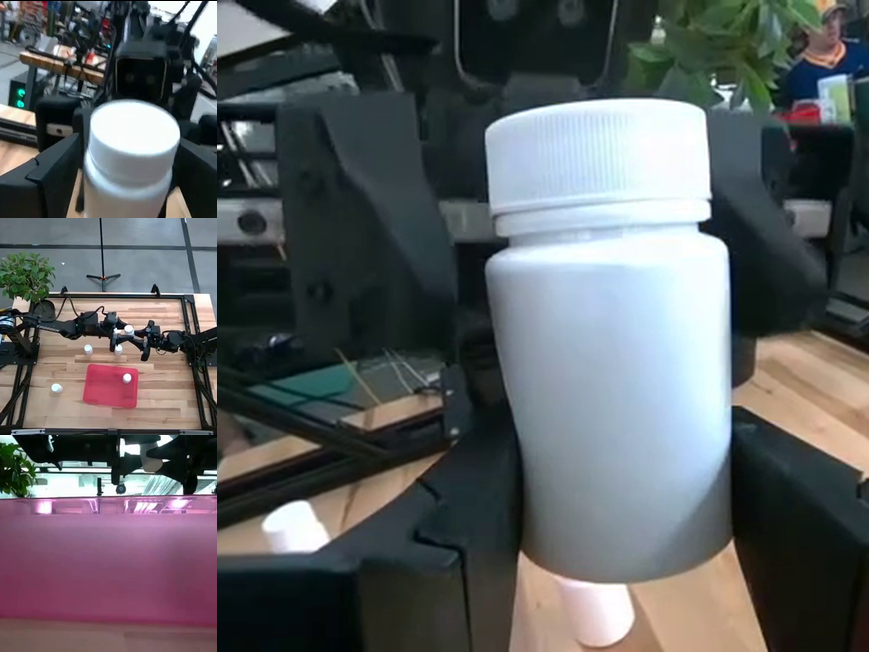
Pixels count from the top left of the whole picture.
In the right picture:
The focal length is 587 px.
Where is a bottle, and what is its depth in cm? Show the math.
Location: (607, 345)
Edge pixels: (599, 103), (623, 584)
Size in pixels = √((623 - 599)² + (584 - 103)²) = 482 px
True size ≈ 6.9 cm
Depth = focal length × true size / size in pixels = 587 × 6.9 / 482 = 8.4 cm
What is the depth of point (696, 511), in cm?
8.8
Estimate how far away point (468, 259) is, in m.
0.156
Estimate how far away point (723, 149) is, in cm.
12.4
